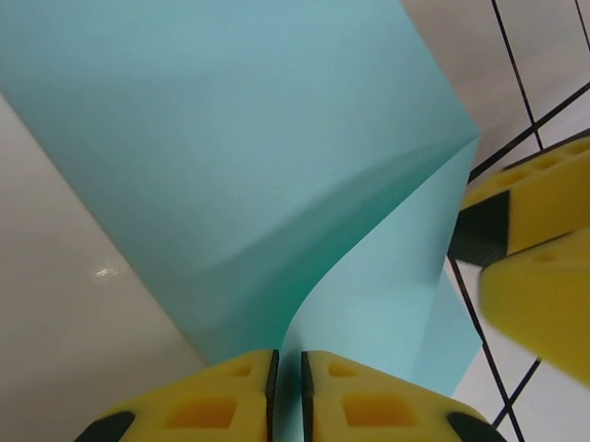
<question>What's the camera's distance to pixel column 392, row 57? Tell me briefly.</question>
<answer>Its depth is about 16.0 centimetres.</answer>
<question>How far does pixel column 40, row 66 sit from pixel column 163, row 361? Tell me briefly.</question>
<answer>Around 7.7 centimetres, point to point.</answer>
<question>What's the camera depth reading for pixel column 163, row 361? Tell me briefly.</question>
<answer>Looks like 10.3 centimetres.</answer>
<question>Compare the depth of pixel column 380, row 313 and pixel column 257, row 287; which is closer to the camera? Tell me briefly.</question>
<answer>Going with pixel column 257, row 287.</answer>
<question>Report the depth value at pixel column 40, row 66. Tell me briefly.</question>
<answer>It's about 9.2 centimetres away.</answer>
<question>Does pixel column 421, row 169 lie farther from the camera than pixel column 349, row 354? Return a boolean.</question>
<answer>True</answer>
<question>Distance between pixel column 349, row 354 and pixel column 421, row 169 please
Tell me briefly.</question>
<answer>Looks like 7.8 centimetres.</answer>
